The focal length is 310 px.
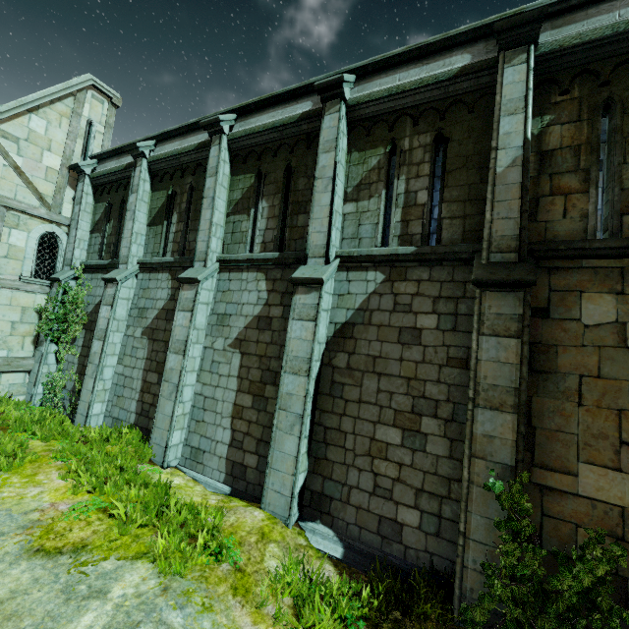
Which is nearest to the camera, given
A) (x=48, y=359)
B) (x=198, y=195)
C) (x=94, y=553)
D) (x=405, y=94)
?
(x=94, y=553)

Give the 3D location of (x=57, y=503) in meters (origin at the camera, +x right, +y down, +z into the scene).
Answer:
(-4.60, 3.38, 5.62)

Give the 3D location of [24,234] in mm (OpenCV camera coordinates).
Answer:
(-10656, -2939, 11539)

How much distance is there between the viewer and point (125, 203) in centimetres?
1170

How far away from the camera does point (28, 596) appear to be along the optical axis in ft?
12.4

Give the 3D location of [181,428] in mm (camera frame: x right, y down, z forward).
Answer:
(-3454, 2969, 8156)

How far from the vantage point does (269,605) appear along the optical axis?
14.5 ft

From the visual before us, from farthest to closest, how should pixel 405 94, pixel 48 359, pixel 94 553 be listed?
pixel 48 359 > pixel 405 94 > pixel 94 553

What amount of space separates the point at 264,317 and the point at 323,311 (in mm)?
1813

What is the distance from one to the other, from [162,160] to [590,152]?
37.1ft

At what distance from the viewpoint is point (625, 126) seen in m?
5.13

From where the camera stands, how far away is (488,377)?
16.3 feet

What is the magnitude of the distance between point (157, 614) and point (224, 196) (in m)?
8.83

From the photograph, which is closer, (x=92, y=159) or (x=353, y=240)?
(x=353, y=240)

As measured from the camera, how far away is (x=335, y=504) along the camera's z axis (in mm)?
6125

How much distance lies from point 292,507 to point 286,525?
343 mm

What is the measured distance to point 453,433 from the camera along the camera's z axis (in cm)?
546

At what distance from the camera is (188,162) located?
1013 centimetres

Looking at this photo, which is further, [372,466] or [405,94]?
[405,94]

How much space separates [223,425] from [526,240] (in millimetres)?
7434

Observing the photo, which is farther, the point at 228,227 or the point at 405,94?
the point at 228,227

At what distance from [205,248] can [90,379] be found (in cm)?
567

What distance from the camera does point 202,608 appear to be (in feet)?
13.2
